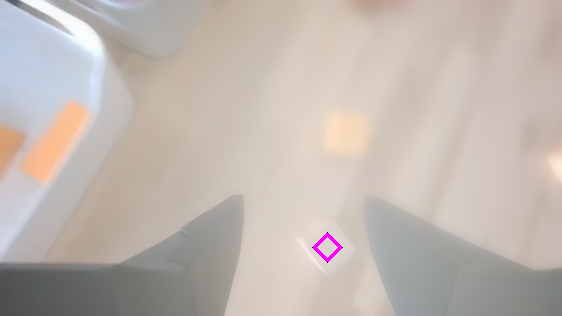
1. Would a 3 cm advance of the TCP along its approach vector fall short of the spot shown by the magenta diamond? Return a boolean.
True
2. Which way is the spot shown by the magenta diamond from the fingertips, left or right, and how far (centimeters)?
2.2 cm right
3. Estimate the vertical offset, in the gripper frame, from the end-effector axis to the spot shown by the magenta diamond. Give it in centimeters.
7.7 cm down
